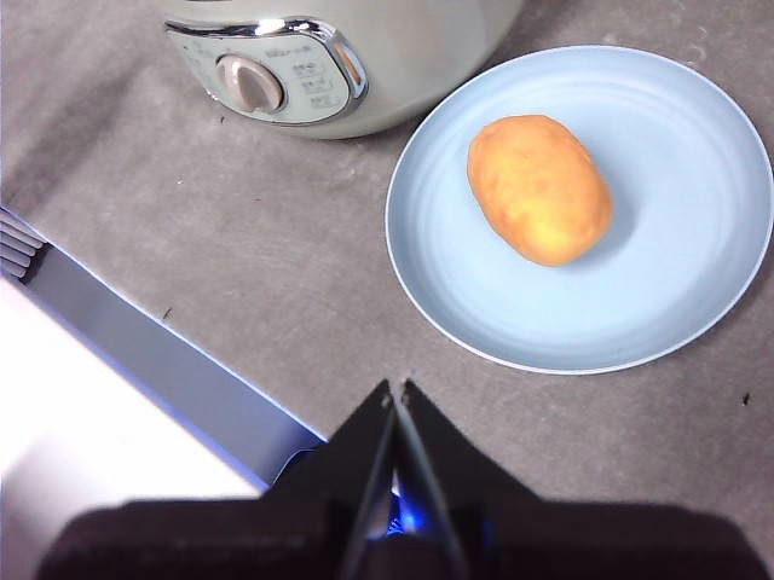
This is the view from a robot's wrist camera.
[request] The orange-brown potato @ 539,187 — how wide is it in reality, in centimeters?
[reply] Roughly 5.8 centimeters.
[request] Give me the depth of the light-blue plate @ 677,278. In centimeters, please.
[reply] Maybe 28.4 centimeters.
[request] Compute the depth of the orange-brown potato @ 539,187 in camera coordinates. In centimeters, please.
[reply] About 26.6 centimeters.
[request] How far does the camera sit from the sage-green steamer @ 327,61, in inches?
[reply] It's roughly 11.5 inches from the lens.
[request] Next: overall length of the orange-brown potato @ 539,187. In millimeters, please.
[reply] It comes to about 84 millimeters.
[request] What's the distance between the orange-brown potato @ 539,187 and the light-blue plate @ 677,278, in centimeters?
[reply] It's about 8.9 centimeters.
